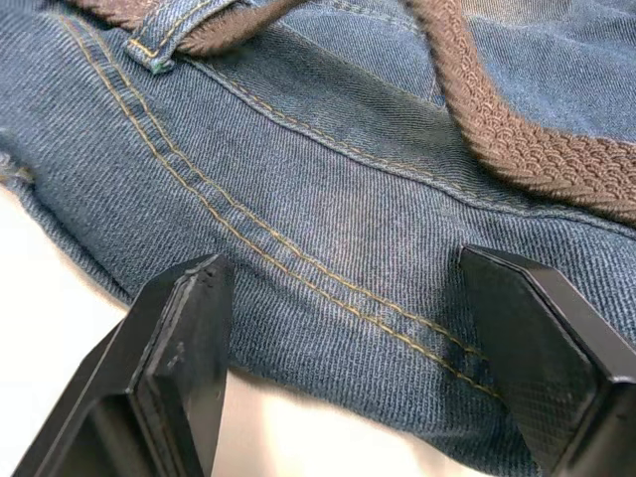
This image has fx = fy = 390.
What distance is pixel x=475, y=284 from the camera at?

9.3 centimetres or so.

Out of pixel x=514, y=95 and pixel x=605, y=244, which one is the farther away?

Pixel x=514, y=95, I'd say.

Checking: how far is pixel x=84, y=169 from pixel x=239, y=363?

Roughly 6.2 centimetres in a straight line.

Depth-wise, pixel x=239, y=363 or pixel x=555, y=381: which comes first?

Pixel x=555, y=381 is the nearer one.

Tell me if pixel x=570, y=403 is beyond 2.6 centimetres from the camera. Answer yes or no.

Yes.

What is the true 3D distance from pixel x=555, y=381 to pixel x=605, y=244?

The distance is about 4.8 centimetres.

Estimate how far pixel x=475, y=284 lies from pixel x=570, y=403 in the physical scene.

approx 3.5 centimetres

